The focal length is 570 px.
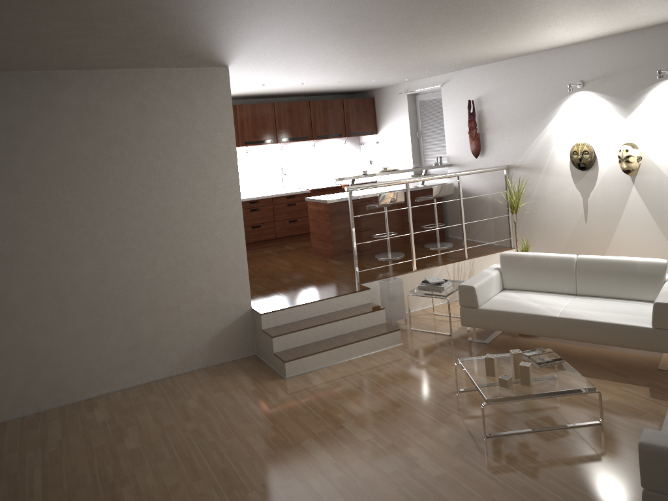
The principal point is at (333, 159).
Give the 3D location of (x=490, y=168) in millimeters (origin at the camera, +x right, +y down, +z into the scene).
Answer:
(1932, 117, 7036)

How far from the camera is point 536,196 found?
680cm

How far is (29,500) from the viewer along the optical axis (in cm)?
346

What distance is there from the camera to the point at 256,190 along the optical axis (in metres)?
9.24

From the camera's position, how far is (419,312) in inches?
252

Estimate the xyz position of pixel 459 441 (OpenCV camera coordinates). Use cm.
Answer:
(81, 182, 368)

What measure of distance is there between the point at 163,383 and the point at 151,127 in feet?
7.47

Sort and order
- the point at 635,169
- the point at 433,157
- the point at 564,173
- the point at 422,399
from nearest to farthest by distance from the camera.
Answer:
the point at 422,399, the point at 635,169, the point at 564,173, the point at 433,157

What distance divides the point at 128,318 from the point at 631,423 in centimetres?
398

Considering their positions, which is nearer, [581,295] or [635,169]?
[581,295]

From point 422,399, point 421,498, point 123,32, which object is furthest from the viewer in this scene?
point 422,399

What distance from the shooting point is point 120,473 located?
12.1ft

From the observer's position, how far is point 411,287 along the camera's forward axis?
6454mm

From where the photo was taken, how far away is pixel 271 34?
13.4 feet

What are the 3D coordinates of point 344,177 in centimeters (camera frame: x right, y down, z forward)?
(14, 23, 737)

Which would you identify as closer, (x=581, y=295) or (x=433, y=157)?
(x=581, y=295)

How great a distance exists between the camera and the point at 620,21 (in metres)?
4.92

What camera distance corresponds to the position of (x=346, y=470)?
11.4 feet

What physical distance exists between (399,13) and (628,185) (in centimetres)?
343

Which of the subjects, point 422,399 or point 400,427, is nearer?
point 400,427

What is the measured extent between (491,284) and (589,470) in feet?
7.42

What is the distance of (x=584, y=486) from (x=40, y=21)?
3918 mm

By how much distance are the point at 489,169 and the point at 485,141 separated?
59 centimetres
